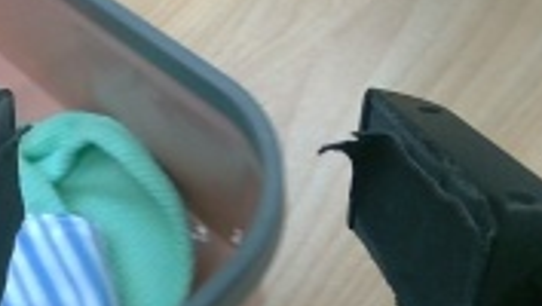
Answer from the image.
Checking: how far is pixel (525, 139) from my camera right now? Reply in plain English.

Measured from the camera, pixel (525, 139) is 26.1cm away.

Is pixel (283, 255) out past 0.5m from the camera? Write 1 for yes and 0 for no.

0

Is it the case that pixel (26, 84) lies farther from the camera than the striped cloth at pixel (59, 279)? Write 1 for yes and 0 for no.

1

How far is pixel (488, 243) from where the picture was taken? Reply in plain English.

Pixel (488, 243) has a depth from the camera of 8.2cm.

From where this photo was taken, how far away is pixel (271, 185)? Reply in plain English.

From the viewpoint of this photo, pixel (271, 185) is 15.4cm away.

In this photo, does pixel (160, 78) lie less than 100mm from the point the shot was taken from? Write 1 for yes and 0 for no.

0

